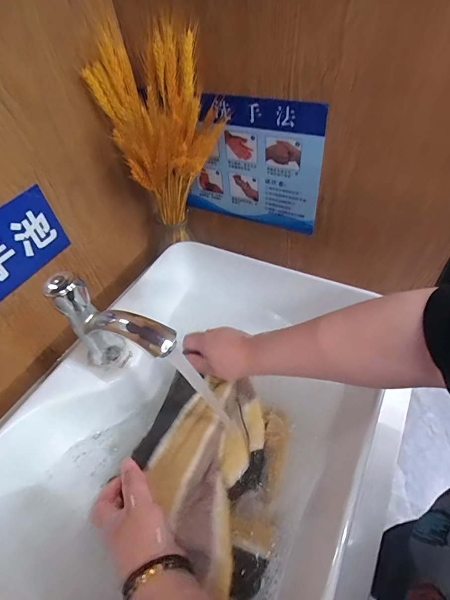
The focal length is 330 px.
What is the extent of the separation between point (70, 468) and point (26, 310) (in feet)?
0.72

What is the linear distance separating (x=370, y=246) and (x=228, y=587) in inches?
18.11

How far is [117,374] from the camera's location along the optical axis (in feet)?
1.38

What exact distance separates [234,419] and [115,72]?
0.48 m

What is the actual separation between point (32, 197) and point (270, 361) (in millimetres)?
363

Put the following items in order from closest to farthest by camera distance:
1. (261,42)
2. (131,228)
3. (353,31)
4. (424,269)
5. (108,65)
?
(353,31), (261,42), (108,65), (424,269), (131,228)

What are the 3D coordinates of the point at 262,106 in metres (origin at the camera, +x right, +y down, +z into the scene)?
(0.050, -0.254, 0.439)

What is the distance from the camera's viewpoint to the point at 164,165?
46.0 centimetres

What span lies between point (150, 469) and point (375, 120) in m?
0.47

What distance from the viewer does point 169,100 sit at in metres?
0.45

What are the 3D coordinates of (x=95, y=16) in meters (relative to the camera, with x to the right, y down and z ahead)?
(-0.159, -0.348, 0.410)

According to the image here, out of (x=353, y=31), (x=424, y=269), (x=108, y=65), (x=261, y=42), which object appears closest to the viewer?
(x=353, y=31)

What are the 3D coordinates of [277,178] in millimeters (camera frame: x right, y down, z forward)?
(79, -183, 503)

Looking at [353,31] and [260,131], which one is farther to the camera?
[260,131]

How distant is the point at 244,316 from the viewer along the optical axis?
22.39 inches

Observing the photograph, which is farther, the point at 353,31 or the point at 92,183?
the point at 92,183

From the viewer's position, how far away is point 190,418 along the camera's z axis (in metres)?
0.42

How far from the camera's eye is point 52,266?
1.593ft

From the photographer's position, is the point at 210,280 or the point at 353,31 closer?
the point at 353,31

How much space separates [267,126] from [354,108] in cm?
11.6

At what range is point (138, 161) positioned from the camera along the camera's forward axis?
43.9 centimetres

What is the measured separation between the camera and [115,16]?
0.43 meters

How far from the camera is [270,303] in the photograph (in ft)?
1.78
